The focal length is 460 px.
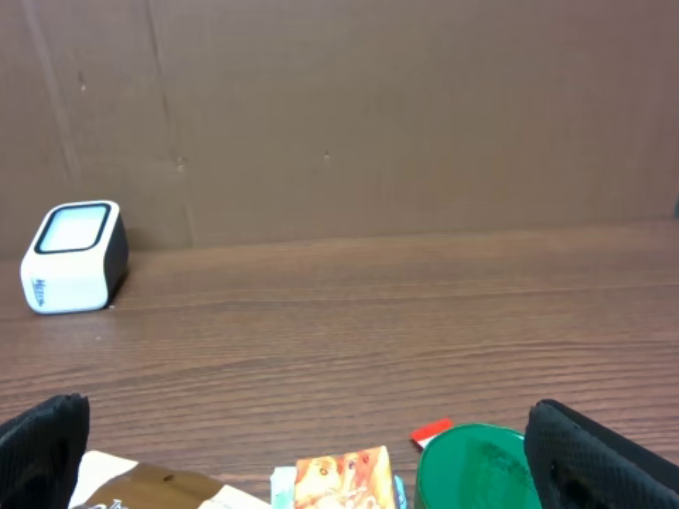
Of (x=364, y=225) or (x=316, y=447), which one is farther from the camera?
(x=364, y=225)

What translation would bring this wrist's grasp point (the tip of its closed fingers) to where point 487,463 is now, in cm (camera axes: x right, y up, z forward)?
(7.0, -5.6, 10.8)

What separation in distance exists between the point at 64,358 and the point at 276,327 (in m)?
0.200

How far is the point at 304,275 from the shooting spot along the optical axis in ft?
1.772

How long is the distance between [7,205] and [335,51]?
0.488 metres

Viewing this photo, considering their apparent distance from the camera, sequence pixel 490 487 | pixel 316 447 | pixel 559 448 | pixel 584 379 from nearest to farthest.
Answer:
pixel 559 448 → pixel 490 487 → pixel 316 447 → pixel 584 379

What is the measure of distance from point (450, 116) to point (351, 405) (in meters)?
0.389

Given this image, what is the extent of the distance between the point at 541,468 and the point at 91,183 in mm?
637

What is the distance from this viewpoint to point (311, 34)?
0.530 meters

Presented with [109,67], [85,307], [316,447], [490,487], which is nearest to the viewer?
[490,487]

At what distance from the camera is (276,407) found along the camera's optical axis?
0.348 metres

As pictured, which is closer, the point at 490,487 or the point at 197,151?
the point at 490,487

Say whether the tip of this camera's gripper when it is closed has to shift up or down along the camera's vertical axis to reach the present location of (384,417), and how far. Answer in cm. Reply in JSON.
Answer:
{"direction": "down", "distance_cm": 8.5}

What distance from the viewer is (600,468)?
74 millimetres

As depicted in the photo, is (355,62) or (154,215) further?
(154,215)

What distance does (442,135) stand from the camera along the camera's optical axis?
0.590 metres

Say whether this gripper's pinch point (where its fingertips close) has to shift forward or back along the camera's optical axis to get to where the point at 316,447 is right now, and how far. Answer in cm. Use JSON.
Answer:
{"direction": "forward", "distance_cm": 21.9}

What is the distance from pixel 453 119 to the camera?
0.582m

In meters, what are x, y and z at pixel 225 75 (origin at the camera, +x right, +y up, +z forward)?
(-0.138, 0.216, 0.543)

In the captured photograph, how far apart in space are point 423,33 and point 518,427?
0.434 m

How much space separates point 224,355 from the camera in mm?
408

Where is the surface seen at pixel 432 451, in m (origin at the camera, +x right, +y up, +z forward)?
(0.041, -0.088, 0.207)

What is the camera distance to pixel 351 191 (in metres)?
0.613

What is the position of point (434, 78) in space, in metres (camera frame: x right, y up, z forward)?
(0.114, 0.213, 0.560)

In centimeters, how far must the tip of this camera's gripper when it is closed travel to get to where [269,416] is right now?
26.5

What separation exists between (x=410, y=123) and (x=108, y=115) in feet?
1.246

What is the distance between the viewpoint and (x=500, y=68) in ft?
1.839
